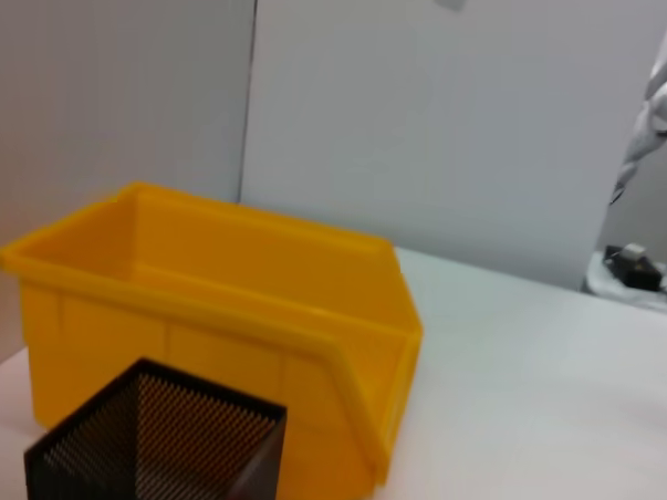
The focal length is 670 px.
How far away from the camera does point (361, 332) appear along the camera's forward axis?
0.457 m

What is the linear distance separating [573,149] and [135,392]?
0.542m

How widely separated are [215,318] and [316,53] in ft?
1.495

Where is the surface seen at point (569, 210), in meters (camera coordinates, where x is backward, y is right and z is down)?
(-0.716, 0.247, -0.041)

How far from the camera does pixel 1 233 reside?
42.5 cm

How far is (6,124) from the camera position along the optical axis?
0.406 m

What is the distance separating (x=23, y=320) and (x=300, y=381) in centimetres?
15.7

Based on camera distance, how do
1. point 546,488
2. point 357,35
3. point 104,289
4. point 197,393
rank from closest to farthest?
point 197,393, point 104,289, point 546,488, point 357,35

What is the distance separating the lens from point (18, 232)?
1.441ft

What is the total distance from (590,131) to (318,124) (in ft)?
0.918

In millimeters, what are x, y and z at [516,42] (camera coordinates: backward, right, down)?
(-672, 179, -203)

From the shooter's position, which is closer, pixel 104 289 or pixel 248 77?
pixel 104 289

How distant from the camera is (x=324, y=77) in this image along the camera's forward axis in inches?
28.47

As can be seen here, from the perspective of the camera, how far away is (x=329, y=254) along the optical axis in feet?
1.463

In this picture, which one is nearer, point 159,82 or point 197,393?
point 197,393

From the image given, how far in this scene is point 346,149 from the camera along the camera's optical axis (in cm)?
74.6

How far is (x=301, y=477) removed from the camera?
0.367 metres

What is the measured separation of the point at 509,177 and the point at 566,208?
0.068 metres

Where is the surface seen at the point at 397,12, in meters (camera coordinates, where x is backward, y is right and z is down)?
(-0.685, 0.064, -0.238)

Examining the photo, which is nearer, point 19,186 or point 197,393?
point 197,393

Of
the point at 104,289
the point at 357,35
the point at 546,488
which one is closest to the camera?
the point at 104,289

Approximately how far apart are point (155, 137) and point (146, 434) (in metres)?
0.333

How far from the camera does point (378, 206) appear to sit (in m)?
0.761
